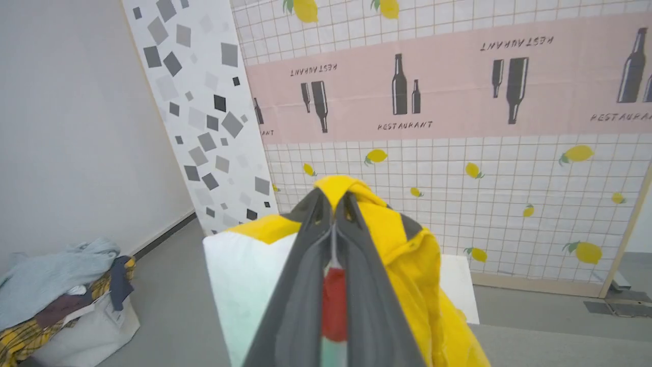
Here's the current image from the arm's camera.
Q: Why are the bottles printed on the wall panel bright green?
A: They aren't green; the printed bottles are dark grey or black.
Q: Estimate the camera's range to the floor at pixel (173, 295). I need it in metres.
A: 1.139 metres
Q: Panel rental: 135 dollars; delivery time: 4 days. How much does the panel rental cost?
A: The panel rental costs 135 dollars.
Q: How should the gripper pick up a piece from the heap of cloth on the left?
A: Pinch a loose fold and lift slowly.
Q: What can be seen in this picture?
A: There is a gripper in front of some yellow, white and red material, a pile of cloth on a grey floor, a plain pale wall, and panels printed with lemons, bottles and grey squares.
